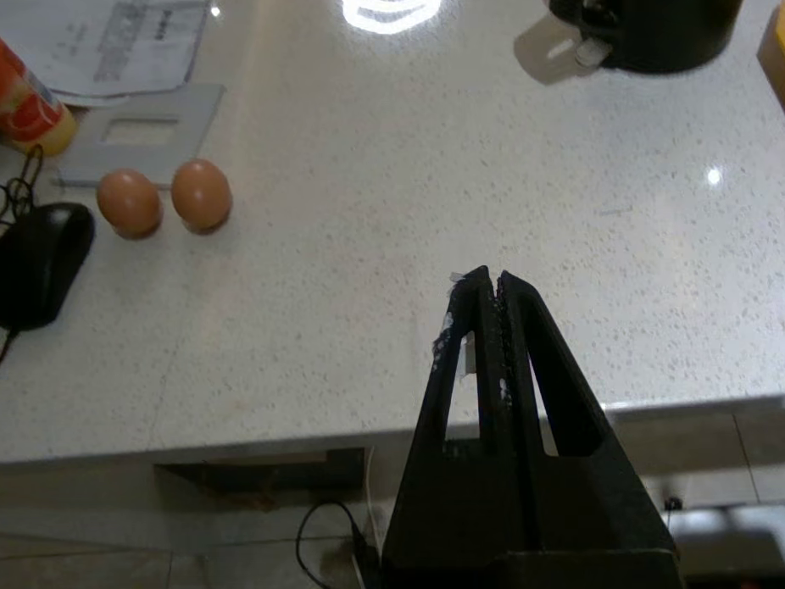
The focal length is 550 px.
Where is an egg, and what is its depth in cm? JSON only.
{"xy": [199, 183], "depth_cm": 43.8}
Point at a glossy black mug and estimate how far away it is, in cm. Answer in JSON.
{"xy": [666, 35], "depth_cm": 44.8}
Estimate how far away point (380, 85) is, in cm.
51.4
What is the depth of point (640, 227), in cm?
40.6
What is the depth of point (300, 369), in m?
0.392
